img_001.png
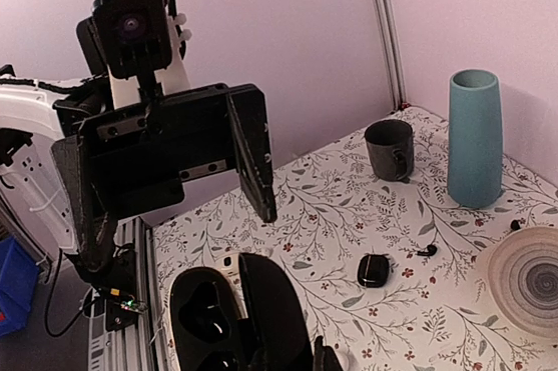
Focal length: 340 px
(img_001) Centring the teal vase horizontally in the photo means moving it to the left.
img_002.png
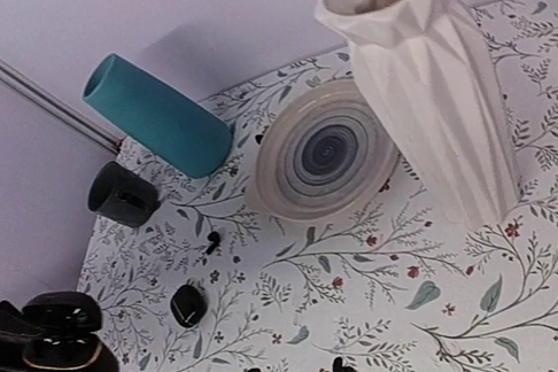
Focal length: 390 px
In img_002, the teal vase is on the left.
